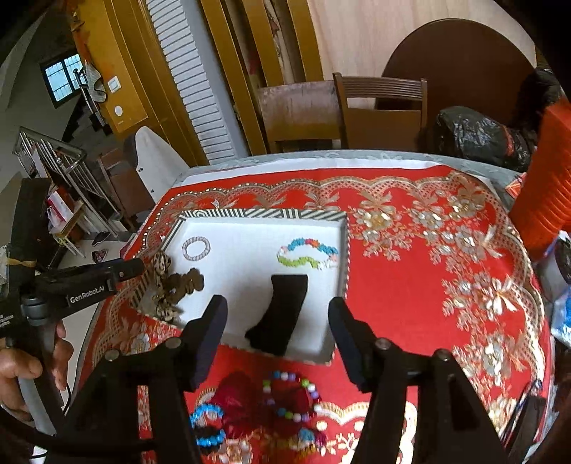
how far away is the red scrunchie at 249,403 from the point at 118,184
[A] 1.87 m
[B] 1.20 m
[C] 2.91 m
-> [B] 1.20 m
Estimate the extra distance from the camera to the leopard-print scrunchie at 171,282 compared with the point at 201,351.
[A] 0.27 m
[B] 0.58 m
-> [A] 0.27 m
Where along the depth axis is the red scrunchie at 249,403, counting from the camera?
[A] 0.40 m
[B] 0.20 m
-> [B] 0.20 m
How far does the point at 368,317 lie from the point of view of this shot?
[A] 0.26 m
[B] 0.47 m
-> [A] 0.26 m
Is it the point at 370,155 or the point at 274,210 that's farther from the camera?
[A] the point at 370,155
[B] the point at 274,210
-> [A] the point at 370,155
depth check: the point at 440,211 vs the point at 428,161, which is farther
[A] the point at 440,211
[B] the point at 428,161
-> [B] the point at 428,161
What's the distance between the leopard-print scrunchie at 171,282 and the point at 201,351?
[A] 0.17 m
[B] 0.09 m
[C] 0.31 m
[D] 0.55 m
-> [C] 0.31 m
